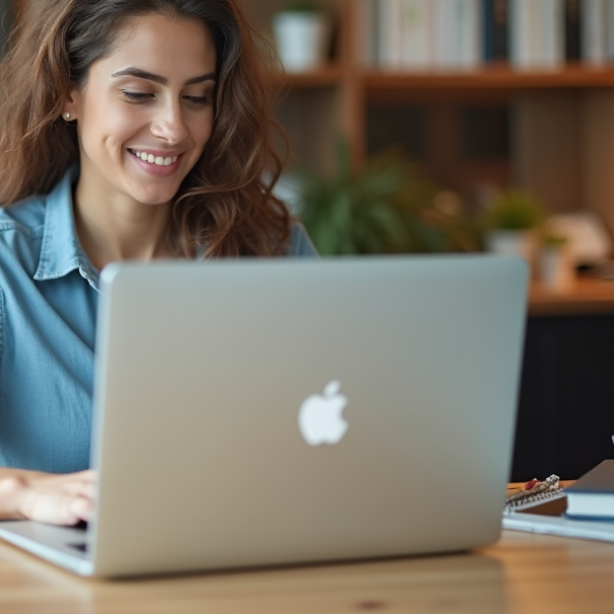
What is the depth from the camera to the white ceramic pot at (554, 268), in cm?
321.3
